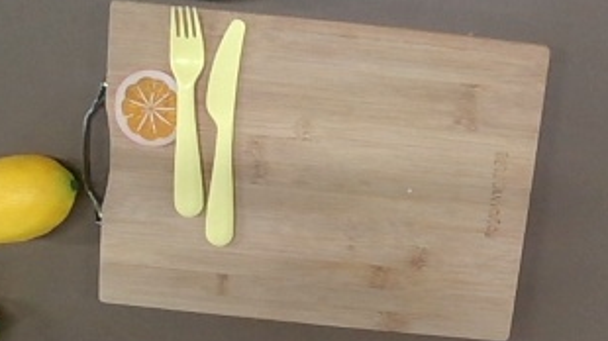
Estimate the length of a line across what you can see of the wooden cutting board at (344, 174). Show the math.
True size ≈ 32.3 cm
Endpoints: (111, 152), (528, 193)
Size in pixels = √((528 − 111)² + (193 − 152)²) = 419 px
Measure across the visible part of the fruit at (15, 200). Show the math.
True size ≈ 6.4 cm
Endpoints: (15, 155), (15, 242)
Size in pixels = 242 − 155 = 87 px
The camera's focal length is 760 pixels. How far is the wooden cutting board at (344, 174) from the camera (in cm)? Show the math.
Distance from the camera = focal length × true size ÷ size in pixels = 760 × 32.3 ÷ 419 = 58.6 cm
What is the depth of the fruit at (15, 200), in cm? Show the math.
Distance from the camera = focal length × true size ÷ size in pixels = 760 × 6.4 ÷ 87 = 55.9 cm
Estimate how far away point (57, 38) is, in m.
0.579
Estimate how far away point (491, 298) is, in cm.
60.8
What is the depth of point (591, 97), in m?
0.595
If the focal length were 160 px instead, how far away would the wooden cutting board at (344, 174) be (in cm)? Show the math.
Distance from the camera = focal length × true size ÷ size in pixels = 160 × 32.3 ÷ 419 = 12.3 cm
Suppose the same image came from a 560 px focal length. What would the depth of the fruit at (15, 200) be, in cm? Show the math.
Distance from the camera = focal length × true size ÷ size in pixels = 560 × 6.4 ÷ 87 = 41.2 cm
